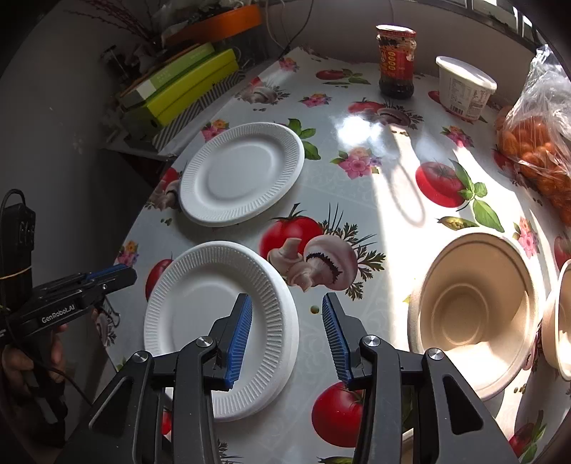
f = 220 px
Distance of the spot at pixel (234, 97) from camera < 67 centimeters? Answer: yes
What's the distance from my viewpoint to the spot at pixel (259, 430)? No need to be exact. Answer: approx. 14 centimeters
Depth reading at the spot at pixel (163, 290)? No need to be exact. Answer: approx. 22 centimeters
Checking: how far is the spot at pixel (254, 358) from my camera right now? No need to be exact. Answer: approx. 17 centimeters
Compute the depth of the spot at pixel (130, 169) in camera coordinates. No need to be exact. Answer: approx. 85 centimeters
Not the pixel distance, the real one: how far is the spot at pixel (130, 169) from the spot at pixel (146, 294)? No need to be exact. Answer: approx. 95 centimeters
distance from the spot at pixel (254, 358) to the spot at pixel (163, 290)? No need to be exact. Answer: approx. 13 centimeters
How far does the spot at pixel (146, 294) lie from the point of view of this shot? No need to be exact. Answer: approx. 24 centimeters
